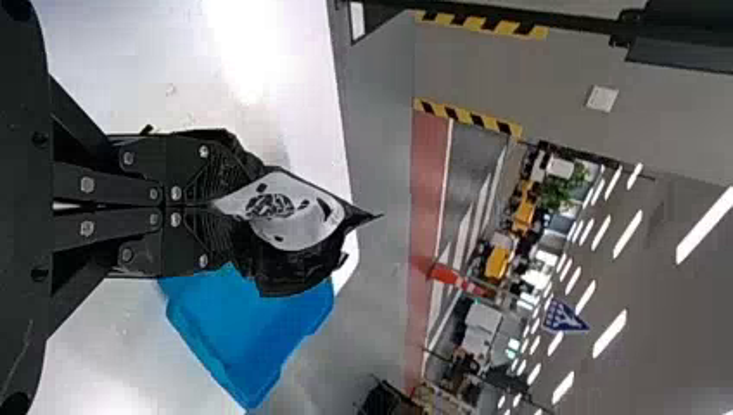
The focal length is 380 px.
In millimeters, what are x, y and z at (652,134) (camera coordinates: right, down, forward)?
(1563, -395, 2026)

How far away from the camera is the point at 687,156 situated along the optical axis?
6.568ft

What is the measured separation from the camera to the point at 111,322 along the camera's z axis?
40.2cm

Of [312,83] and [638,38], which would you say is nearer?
[312,83]

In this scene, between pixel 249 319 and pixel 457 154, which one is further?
pixel 457 154

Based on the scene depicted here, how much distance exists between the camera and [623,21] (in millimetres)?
1186

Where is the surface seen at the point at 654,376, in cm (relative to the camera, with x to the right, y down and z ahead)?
(295.4, 175.1, 380.8)

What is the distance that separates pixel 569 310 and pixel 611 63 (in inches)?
127.70

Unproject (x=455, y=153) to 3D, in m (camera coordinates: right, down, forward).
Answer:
(1.003, -0.602, 4.242)

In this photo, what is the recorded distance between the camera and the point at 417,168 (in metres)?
3.357

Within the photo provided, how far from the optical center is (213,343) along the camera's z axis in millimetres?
554

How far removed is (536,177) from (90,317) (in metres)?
10.418

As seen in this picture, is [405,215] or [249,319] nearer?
[249,319]

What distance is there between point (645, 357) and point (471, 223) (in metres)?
3.066

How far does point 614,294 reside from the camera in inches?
221.25

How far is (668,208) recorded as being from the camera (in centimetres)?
522.4

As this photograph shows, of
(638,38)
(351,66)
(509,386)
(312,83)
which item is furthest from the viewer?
(509,386)

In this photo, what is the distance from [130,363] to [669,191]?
22.339 feet

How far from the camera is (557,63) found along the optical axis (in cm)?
206.6

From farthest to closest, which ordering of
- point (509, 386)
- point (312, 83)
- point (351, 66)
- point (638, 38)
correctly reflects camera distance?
point (509, 386) → point (351, 66) → point (638, 38) → point (312, 83)

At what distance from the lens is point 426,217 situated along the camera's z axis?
161.88 inches

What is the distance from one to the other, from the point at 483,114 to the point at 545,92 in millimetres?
413

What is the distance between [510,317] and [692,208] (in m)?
4.546
